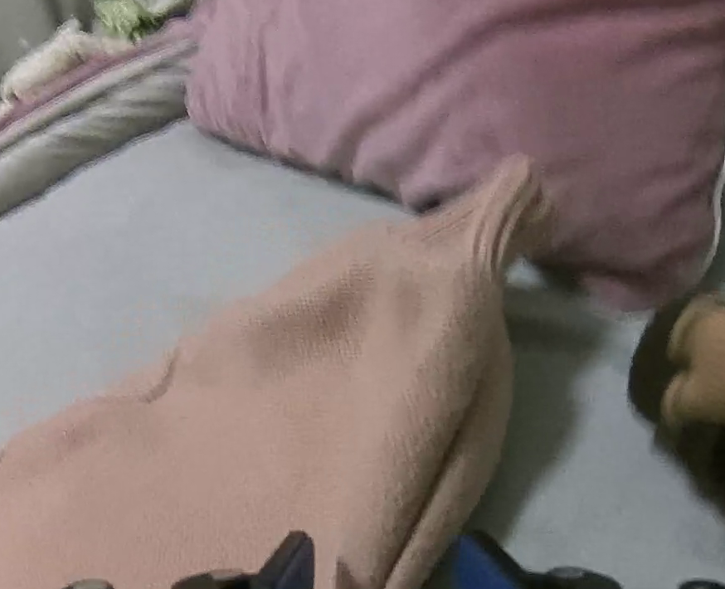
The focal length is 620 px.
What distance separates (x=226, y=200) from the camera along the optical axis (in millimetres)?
473

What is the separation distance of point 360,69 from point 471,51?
0.09 meters

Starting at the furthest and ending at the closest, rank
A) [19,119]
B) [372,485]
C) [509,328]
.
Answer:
[19,119]
[509,328]
[372,485]

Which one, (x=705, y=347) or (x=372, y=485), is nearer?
(x=705, y=347)

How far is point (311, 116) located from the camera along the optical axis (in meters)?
0.39

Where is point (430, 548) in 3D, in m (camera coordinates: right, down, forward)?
(0.018, 0.068, 0.156)

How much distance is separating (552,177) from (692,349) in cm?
13.3

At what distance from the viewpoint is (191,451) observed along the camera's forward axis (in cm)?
23.0

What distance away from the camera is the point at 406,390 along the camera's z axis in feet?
0.56

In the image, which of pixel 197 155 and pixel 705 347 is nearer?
pixel 705 347

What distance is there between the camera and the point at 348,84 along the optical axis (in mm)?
334

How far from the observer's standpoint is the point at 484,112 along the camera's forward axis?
0.26 metres

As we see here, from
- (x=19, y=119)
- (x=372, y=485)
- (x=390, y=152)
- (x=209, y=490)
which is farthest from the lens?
(x=19, y=119)

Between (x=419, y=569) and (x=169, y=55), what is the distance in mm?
813

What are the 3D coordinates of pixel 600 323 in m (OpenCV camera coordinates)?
(0.097, 0.010, 0.240)

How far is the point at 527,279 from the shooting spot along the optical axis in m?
0.28

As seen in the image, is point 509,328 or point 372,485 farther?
point 509,328

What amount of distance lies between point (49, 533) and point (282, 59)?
33.1 cm

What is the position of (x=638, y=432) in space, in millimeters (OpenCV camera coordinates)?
(94, 44, 190)

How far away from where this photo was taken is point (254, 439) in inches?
8.90

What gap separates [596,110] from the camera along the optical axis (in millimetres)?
227

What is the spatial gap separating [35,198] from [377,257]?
2.165 ft

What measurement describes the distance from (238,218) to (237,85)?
0.14 m
